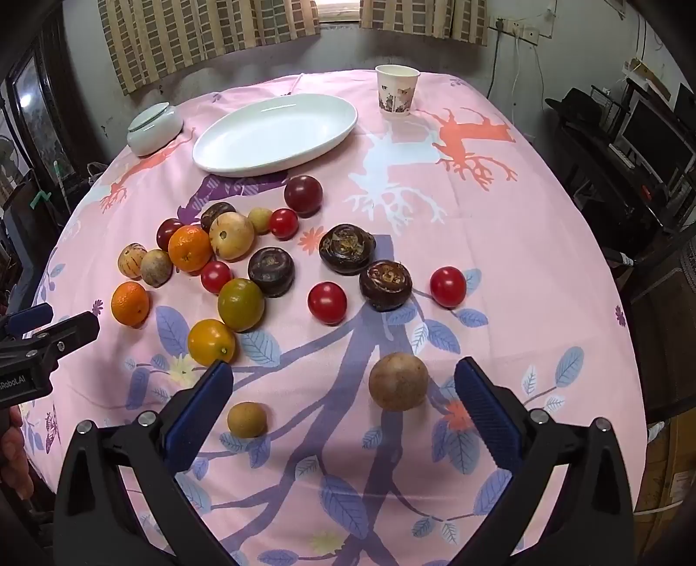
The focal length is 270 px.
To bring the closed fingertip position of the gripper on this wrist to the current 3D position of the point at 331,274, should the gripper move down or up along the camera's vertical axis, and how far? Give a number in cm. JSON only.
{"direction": "up", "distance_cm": 4.6}

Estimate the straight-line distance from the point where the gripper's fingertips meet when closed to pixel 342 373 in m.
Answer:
0.069

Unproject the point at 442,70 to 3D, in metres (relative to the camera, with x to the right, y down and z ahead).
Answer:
(0.411, -0.906, 0.804)

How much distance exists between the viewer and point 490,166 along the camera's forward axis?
0.951 feet

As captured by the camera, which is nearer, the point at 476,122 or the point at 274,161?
the point at 274,161

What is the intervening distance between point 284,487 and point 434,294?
18.9cm

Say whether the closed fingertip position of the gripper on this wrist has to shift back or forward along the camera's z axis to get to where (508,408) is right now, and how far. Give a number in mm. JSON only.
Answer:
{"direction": "back", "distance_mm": 61}

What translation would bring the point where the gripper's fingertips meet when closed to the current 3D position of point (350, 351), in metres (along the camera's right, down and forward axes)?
(0.003, 0.014, 0.071)

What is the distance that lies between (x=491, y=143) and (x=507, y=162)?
48 mm

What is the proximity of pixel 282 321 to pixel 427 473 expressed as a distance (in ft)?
0.538

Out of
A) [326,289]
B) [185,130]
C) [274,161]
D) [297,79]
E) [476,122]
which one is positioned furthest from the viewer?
[297,79]

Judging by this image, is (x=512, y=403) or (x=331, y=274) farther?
(x=331, y=274)

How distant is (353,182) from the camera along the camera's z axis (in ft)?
0.975

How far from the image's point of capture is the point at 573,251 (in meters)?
0.220

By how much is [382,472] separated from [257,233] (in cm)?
24.8

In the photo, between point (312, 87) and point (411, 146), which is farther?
point (312, 87)

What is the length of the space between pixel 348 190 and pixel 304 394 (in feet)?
0.718

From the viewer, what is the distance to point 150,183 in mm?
349

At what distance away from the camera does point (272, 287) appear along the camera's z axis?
0.217 meters

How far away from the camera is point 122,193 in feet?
1.141

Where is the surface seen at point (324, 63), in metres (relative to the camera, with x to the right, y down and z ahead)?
(-0.082, -0.902, 0.816)

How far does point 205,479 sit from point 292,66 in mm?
1248

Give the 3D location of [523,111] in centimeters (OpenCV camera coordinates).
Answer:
(86.0, -83.4, 87.0)

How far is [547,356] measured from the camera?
0.568ft

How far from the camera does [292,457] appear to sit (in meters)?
0.158

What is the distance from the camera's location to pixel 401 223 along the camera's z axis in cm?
26.1

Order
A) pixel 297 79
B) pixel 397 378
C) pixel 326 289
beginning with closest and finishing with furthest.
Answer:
pixel 397 378 < pixel 326 289 < pixel 297 79
